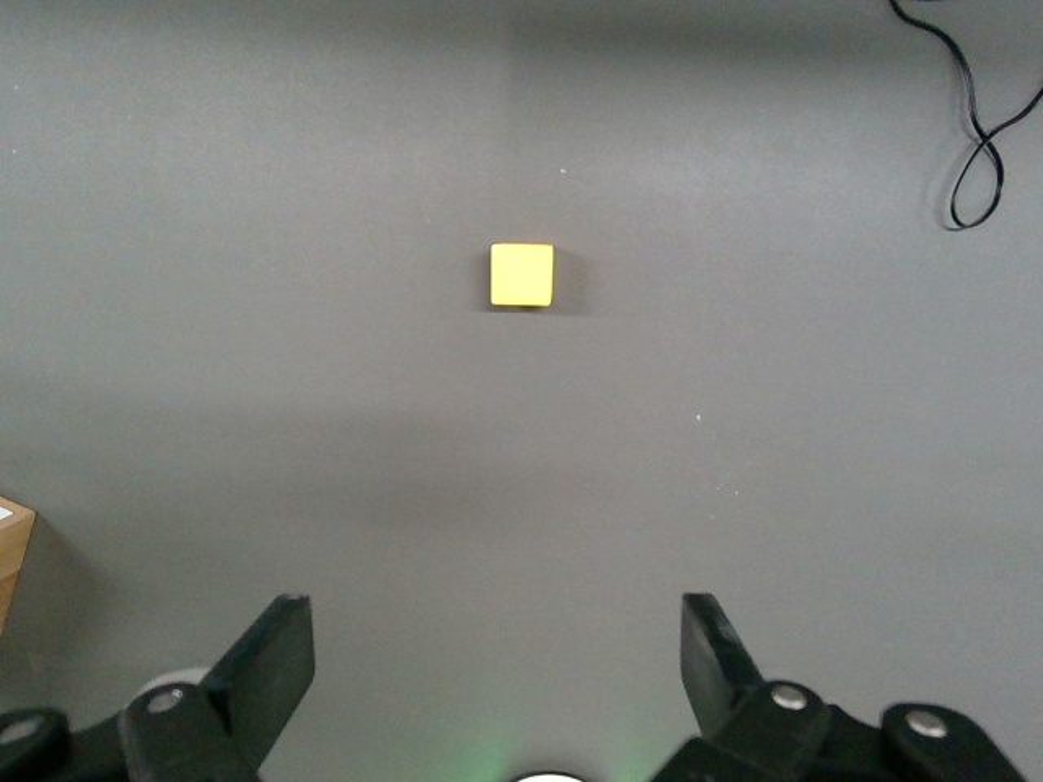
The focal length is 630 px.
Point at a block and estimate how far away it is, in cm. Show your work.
Location: (522, 274)
Edge pixels: (489, 275), (554, 275)
Size in pixels = 554 − 489 = 65 px
Real size ≈ 5.5 cm
Distance = focal length × real size / size in pixels = 630 × 5.5 / 65 = 53.3 cm
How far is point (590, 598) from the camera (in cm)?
64.4
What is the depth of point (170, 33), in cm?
54.9
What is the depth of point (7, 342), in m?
0.63
